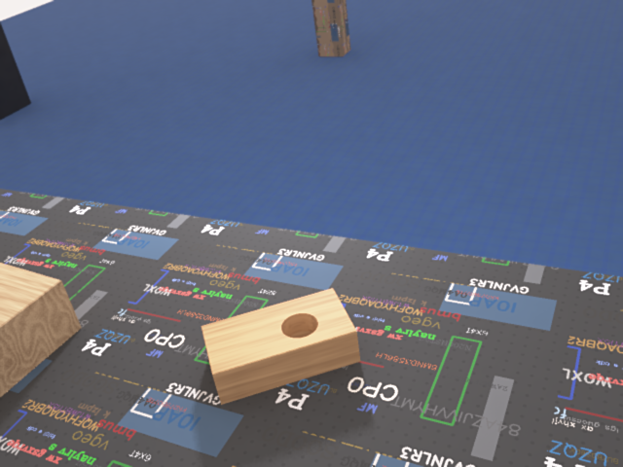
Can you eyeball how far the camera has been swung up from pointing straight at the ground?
58°
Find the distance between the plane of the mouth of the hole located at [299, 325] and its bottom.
1.6cm
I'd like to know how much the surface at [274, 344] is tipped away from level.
0°
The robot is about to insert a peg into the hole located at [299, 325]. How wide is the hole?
2.5cm
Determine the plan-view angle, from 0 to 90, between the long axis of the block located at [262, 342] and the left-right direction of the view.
16°
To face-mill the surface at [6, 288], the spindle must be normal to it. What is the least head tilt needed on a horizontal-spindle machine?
90°
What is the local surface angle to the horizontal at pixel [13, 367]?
90°
